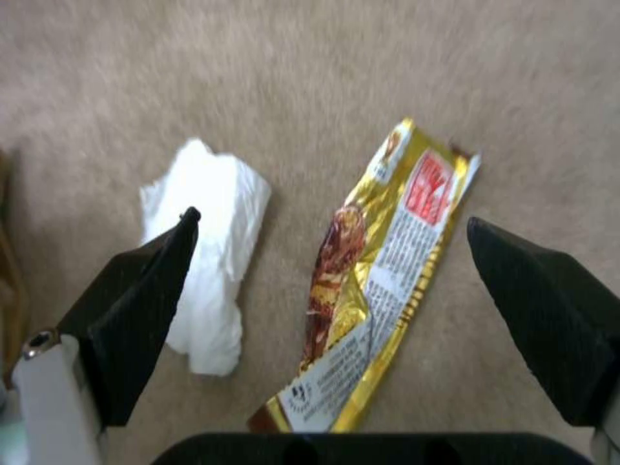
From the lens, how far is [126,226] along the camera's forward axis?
11.12 inches

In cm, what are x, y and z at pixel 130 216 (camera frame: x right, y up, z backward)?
(-16.2, 1.1, -28.3)

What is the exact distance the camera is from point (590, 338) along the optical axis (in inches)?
2.80

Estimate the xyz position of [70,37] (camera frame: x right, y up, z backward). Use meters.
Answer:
(-0.273, 0.168, -0.355)

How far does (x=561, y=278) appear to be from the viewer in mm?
83

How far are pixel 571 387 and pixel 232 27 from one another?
1.026ft

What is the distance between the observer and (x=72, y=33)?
357 millimetres

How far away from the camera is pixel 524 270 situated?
0.304 ft

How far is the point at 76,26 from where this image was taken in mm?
361

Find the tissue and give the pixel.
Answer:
(210, 252)

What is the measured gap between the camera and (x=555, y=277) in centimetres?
8.4

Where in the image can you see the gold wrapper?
[375,278]

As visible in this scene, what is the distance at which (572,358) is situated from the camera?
7.7cm
